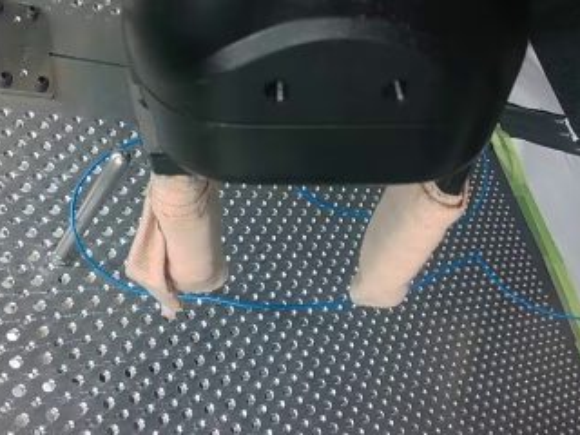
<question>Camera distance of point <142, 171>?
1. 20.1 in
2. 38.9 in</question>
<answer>1</answer>
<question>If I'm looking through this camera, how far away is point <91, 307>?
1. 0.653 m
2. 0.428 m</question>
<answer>2</answer>
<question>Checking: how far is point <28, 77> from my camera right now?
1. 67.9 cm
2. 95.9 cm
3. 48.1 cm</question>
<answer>3</answer>
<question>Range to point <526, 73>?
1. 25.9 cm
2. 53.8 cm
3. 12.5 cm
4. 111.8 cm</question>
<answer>4</answer>
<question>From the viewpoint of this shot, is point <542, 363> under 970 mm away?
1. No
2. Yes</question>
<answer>2</answer>
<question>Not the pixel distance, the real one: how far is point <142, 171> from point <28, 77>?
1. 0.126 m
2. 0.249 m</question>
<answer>1</answer>
